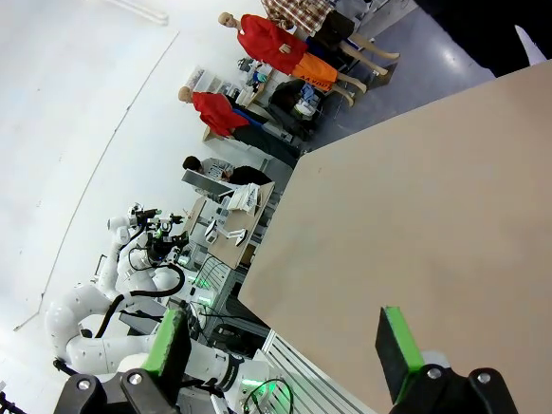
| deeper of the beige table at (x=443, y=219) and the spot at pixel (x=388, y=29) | spot at pixel (x=388, y=29) |
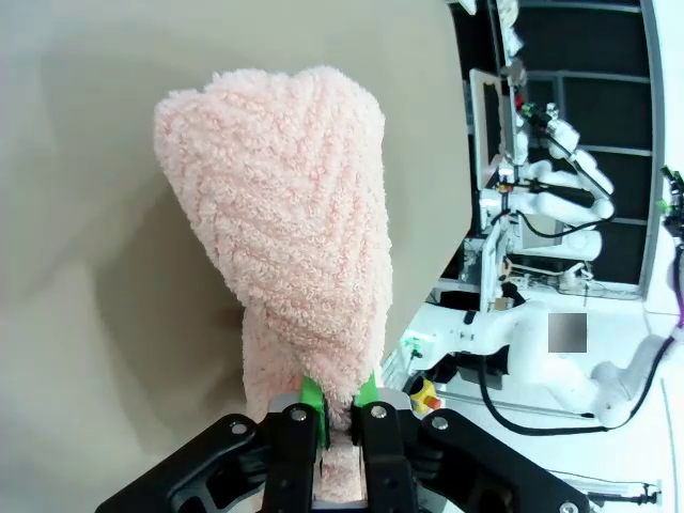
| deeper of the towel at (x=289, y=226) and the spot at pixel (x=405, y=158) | spot at pixel (x=405, y=158) |
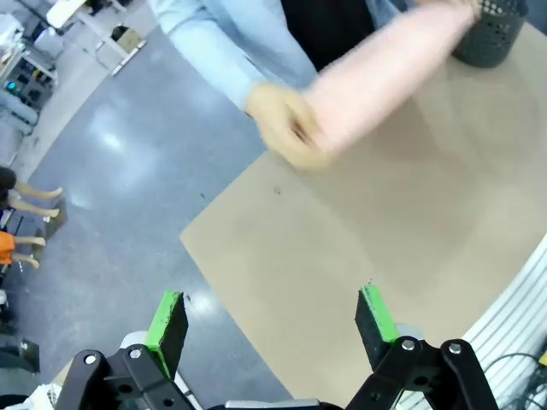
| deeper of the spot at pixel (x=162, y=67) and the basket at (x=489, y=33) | spot at pixel (x=162, y=67) |
